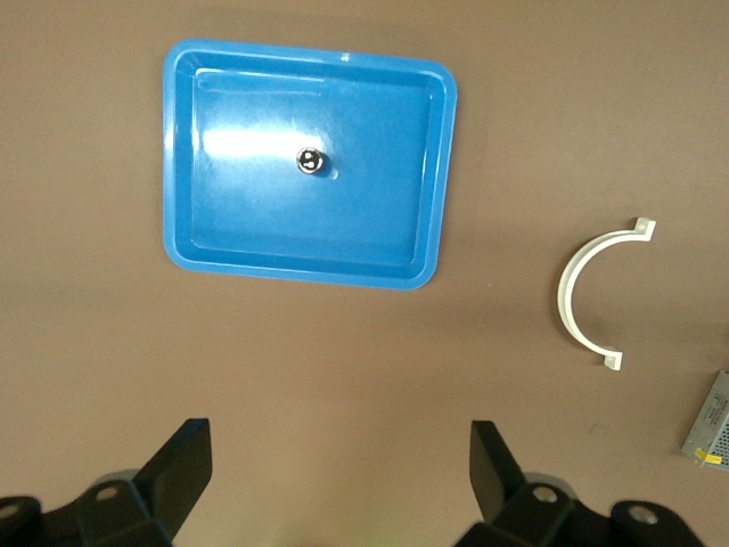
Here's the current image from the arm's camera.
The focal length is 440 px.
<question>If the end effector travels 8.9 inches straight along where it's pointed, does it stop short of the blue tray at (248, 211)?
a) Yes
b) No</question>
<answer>a)</answer>
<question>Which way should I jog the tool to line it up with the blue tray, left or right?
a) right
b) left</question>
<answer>b)</answer>
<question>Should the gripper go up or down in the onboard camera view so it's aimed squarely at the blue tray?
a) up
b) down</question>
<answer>a)</answer>
